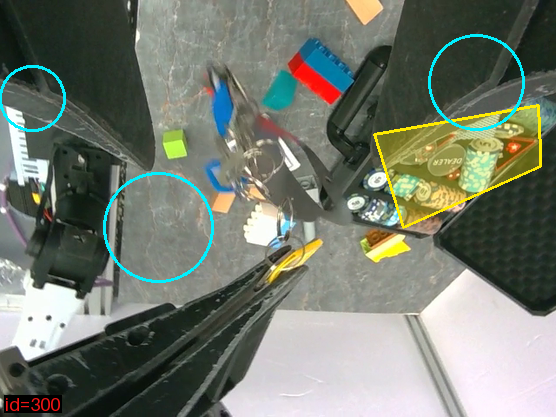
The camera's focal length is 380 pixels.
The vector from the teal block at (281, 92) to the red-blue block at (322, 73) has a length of 0.053 m.
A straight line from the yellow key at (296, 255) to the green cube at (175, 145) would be 0.334 m long.
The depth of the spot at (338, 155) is 0.543 m.
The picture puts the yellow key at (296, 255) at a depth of 0.172 m.
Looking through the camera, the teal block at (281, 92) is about 0.445 m away.
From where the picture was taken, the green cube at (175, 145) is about 0.460 m away.
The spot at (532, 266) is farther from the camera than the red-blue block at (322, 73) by 0.173 m.
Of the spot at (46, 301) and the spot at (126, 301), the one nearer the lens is the spot at (46, 301).
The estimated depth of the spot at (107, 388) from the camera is 0.133 m.
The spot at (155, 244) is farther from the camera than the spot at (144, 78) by 0.193 m.
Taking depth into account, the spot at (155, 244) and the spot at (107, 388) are 0.500 m apart.
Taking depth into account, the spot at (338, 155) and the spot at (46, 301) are 0.412 m apart.
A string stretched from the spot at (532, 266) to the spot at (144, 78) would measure 0.616 m.
